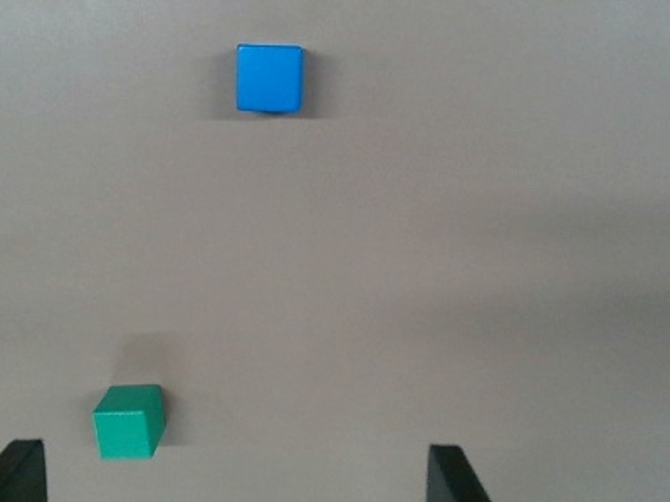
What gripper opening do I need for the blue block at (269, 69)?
4.9cm.
